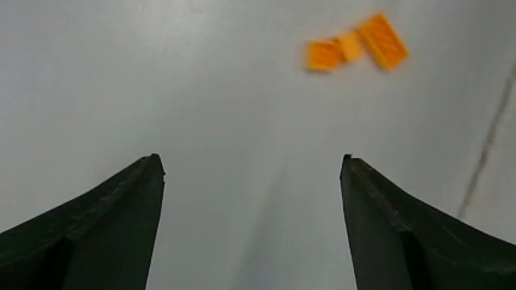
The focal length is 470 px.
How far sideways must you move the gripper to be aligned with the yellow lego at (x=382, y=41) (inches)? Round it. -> right by 3 inches
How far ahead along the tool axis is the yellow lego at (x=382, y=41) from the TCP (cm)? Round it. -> 12 centimeters
